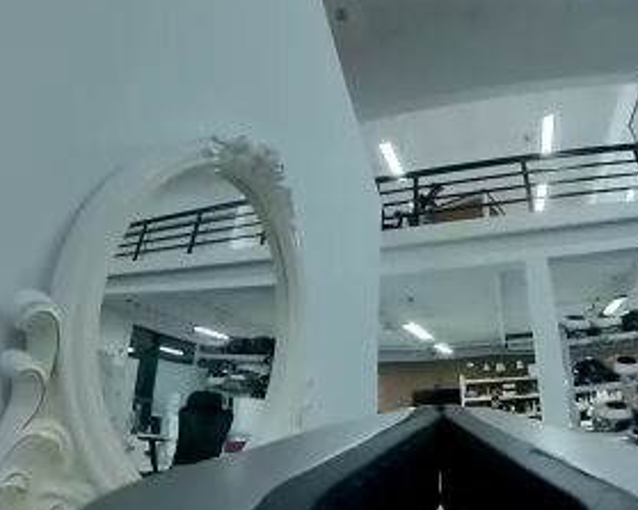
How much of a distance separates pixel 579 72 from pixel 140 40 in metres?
4.812

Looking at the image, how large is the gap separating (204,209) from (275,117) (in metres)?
0.321

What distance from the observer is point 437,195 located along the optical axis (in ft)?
12.380

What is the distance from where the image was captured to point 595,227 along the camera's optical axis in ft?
8.287

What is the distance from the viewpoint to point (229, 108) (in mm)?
693

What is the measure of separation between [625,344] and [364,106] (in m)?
4.354

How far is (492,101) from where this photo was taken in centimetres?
381.4

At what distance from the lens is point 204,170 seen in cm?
60.7

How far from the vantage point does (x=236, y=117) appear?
2.335ft

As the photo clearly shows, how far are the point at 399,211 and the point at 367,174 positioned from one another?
2528 millimetres

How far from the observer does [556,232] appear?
2.724 meters

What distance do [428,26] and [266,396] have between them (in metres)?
4.425

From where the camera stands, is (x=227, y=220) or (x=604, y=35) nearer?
(x=227, y=220)

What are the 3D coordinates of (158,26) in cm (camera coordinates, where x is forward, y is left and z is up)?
(53.4, 29.5, 37.5)

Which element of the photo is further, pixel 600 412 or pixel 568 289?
pixel 568 289

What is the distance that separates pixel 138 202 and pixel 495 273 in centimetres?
305.4

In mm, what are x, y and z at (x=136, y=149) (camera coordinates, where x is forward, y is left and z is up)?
(510, 279, 150)

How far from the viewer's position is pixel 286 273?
33.50 inches

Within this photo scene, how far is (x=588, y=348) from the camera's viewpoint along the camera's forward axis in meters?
2.350

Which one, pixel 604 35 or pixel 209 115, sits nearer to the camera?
pixel 209 115

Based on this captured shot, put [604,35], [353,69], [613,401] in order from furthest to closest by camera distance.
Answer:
[353,69] > [604,35] > [613,401]

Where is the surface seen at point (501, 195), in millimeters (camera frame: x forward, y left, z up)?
(3414, -1999, 669)

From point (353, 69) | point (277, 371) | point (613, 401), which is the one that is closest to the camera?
point (277, 371)
